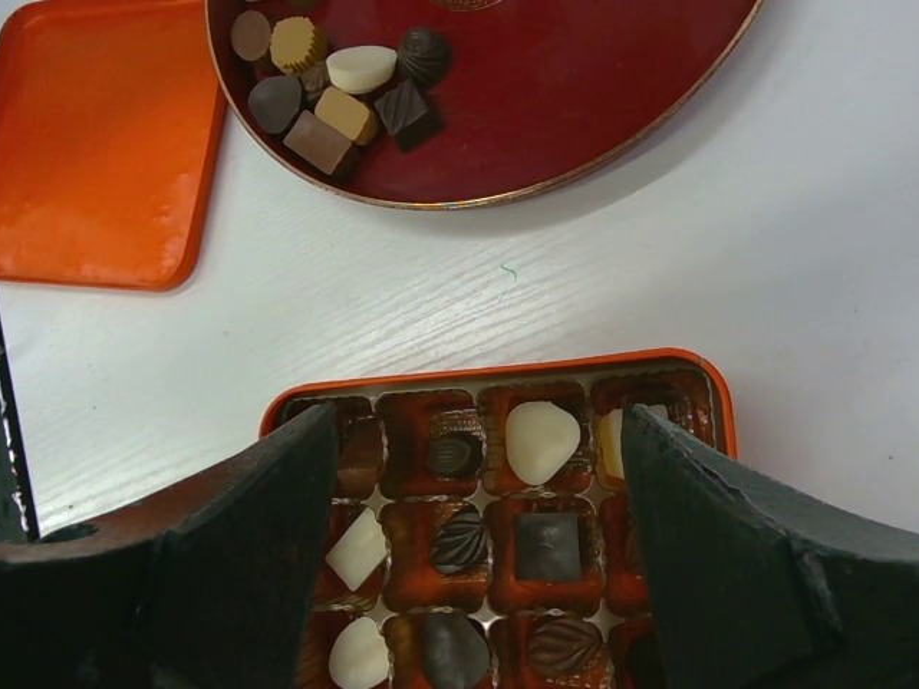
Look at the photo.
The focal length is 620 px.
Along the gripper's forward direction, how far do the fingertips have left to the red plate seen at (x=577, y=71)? It's 20.9 cm.
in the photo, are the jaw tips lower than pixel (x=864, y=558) No.
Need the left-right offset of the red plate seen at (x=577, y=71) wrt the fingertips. Around 4.7 cm to the right.
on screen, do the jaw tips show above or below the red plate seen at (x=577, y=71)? The jaw tips appear below the red plate seen at (x=577, y=71) in the photo.
